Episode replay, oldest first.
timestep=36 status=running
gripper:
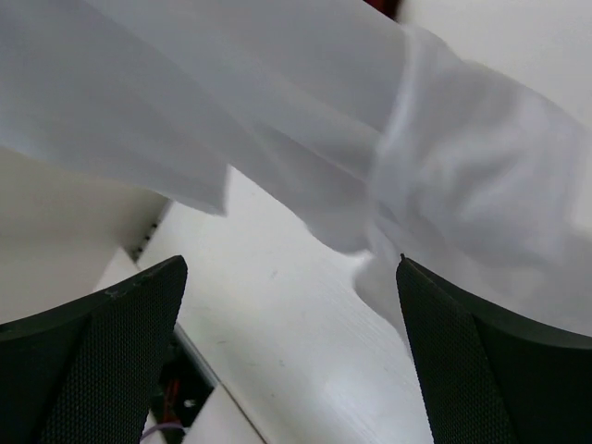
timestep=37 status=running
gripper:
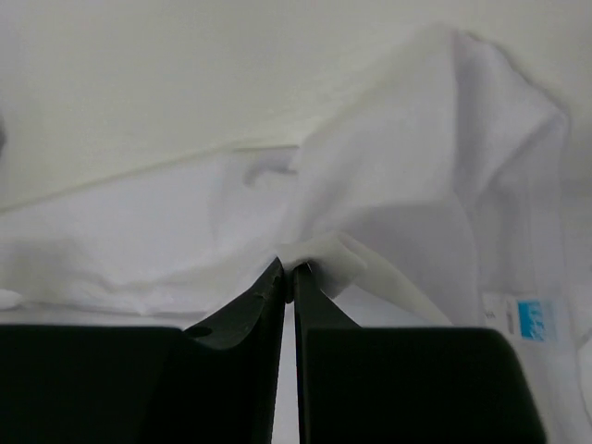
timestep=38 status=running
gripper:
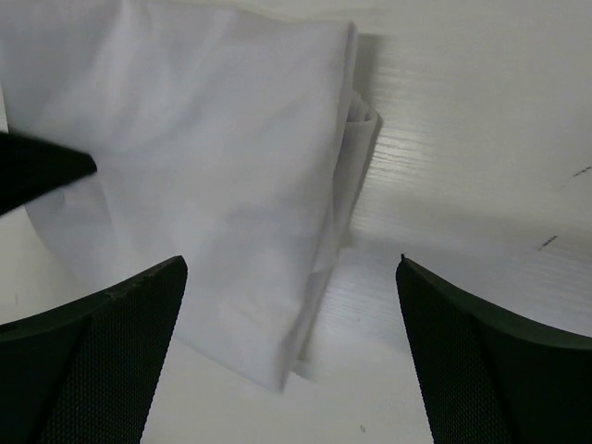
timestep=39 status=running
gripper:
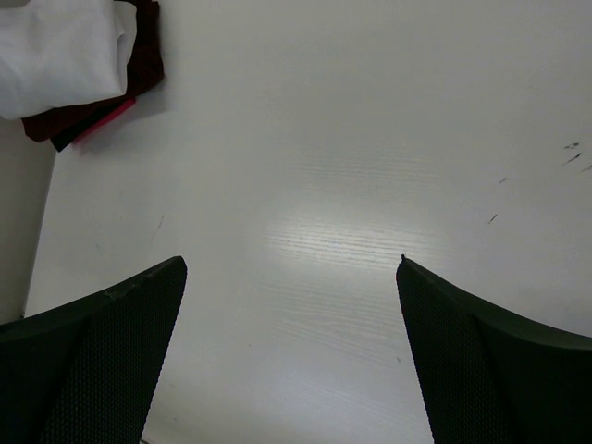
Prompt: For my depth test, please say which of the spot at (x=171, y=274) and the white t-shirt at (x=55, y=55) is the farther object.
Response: white t-shirt at (x=55, y=55)

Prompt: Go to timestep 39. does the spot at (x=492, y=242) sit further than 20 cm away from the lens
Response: yes

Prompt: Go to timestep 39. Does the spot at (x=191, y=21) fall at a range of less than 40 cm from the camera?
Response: no

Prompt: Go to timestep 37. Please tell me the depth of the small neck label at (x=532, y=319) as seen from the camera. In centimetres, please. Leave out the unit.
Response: 17.6

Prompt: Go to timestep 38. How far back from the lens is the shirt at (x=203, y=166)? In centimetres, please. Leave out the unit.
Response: 23.8

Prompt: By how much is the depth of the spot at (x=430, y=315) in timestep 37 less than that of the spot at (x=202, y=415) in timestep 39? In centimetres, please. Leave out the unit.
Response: 25.1

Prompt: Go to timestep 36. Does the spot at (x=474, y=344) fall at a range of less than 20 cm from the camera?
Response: yes

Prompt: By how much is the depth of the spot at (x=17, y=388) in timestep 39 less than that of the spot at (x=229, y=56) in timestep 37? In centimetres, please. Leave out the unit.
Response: 16.0

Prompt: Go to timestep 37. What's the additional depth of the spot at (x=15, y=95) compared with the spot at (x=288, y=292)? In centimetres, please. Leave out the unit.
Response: 22.9

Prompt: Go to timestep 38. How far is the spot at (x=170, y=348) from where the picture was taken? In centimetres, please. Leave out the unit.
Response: 30.0

